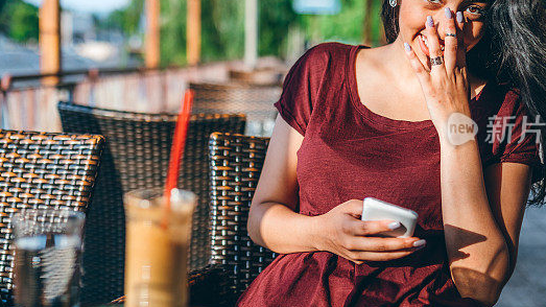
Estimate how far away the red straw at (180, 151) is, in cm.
81.7
